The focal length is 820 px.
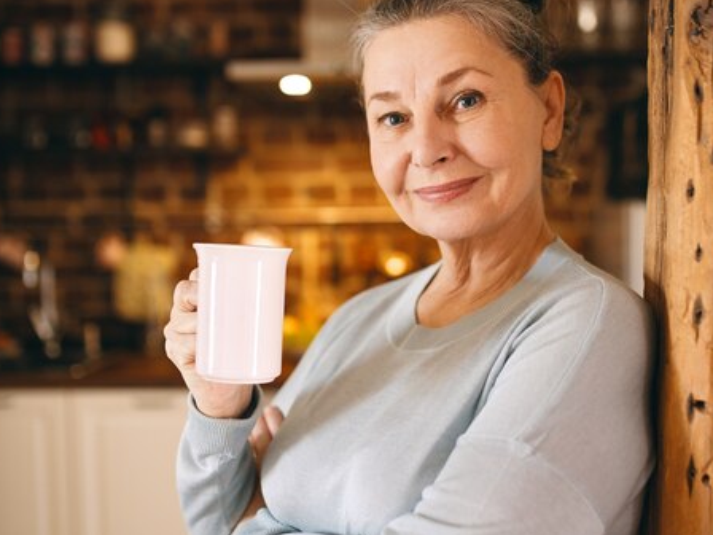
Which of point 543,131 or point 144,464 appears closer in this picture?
point 543,131

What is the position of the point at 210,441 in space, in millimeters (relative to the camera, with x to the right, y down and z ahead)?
(-192, 230, 1083)

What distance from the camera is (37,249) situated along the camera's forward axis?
3.45 meters

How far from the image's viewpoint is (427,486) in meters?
0.88

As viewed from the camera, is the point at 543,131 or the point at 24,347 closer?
the point at 543,131

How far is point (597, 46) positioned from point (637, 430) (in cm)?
248

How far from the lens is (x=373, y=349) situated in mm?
1102

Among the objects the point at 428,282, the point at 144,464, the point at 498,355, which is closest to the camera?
the point at 498,355

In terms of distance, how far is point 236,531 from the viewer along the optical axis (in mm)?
1079

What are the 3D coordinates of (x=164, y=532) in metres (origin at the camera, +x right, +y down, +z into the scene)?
(-0.62, 0.86, 2.66)

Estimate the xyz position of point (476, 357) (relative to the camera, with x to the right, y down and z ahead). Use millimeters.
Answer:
(139, 104, 938)

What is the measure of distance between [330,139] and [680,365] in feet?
8.74

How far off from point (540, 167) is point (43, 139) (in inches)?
105

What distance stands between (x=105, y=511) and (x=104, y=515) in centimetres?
1

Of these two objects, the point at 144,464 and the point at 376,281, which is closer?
the point at 144,464

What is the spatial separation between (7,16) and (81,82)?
0.41 meters

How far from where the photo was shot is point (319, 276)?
135 inches

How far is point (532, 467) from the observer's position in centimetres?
77

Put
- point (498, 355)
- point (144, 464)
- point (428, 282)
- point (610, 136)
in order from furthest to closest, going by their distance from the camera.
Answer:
point (610, 136), point (144, 464), point (428, 282), point (498, 355)

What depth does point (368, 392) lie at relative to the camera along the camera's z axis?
102 centimetres

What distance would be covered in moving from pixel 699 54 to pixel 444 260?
439mm

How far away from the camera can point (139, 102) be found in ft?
11.2

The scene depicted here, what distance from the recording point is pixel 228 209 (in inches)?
135
